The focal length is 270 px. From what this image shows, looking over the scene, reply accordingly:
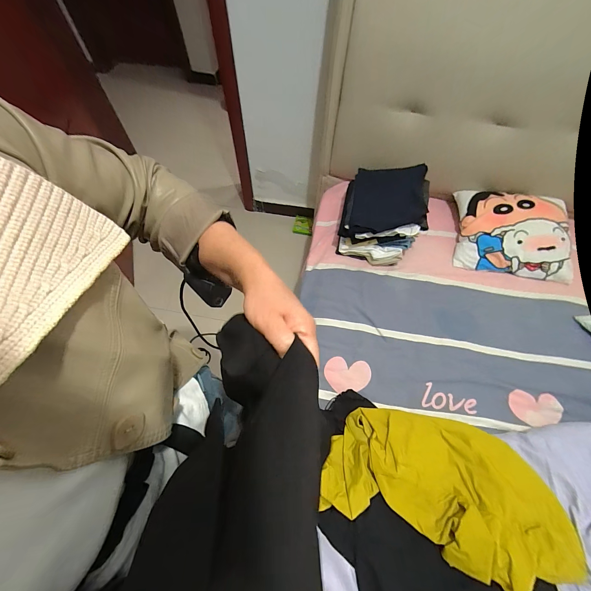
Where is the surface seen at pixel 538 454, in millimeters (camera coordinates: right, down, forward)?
(601, 393, 678)

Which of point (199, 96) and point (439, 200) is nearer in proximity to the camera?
point (439, 200)

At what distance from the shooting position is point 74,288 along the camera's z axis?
6.89 inches

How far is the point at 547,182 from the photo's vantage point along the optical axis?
54.62 inches

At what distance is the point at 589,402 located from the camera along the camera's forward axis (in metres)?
0.821

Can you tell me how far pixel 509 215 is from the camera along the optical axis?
104.6cm

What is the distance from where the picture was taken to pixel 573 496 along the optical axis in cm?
61.0

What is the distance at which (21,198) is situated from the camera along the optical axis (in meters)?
0.155

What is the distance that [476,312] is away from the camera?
0.994 m

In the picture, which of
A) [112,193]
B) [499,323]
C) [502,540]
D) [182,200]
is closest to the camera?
[112,193]

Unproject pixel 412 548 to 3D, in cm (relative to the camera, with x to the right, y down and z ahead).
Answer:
(24.7, 53.3, 57.7)

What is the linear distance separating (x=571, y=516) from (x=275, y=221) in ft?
5.646

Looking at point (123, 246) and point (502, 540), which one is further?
point (502, 540)

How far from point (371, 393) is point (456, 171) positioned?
1.305 m

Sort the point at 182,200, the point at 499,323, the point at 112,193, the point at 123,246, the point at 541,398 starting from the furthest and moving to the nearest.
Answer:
the point at 499,323 > the point at 541,398 > the point at 182,200 > the point at 112,193 > the point at 123,246

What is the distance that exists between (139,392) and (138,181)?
0.718 ft

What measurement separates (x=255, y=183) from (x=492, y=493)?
1673 mm

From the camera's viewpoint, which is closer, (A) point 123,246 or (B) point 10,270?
(B) point 10,270

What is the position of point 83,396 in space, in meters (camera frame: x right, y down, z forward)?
(-0.151, 0.071, 0.195)

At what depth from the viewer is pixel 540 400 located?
2.718 feet

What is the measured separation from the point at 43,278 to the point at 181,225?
161 mm

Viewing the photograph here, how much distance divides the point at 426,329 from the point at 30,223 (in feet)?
3.291

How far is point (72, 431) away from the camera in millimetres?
191
